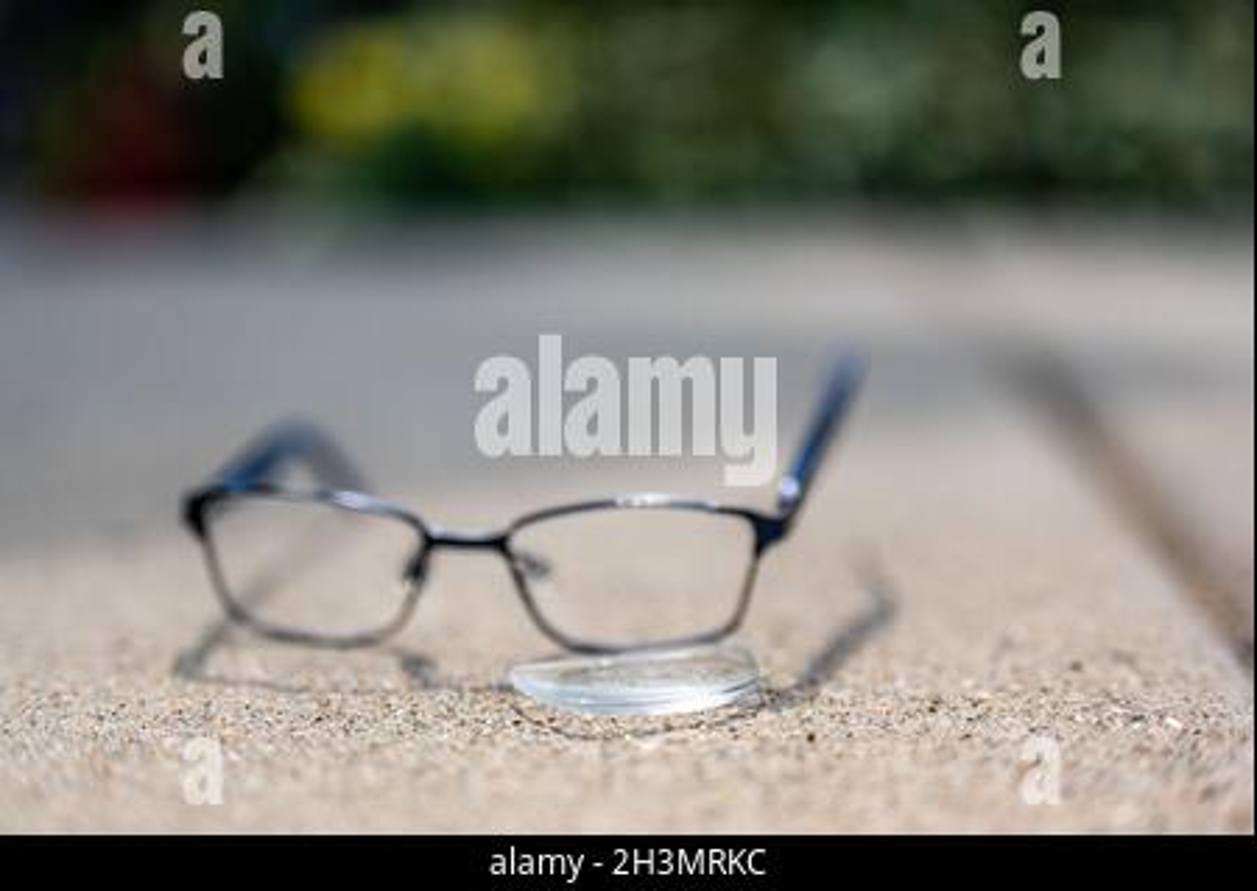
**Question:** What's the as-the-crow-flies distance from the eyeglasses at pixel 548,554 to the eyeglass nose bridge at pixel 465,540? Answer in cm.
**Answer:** 6.5

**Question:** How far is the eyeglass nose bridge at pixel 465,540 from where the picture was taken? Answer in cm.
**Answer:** 56.3

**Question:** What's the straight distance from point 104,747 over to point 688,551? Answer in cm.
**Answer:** 18.9

